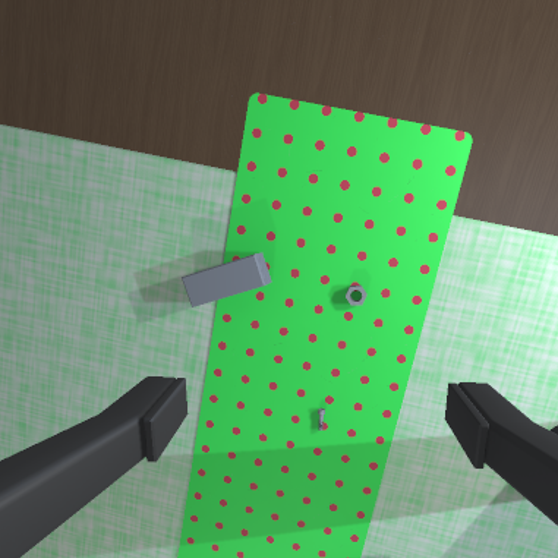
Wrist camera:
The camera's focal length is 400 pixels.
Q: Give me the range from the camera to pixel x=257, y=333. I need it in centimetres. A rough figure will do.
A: 44 centimetres
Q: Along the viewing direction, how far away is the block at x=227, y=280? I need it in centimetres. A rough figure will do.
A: 41 centimetres
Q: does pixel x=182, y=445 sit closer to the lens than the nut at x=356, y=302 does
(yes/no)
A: no
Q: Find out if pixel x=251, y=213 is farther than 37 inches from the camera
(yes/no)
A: no
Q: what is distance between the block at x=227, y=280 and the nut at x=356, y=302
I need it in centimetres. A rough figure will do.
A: 13 centimetres
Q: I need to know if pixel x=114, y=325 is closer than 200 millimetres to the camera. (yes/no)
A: no
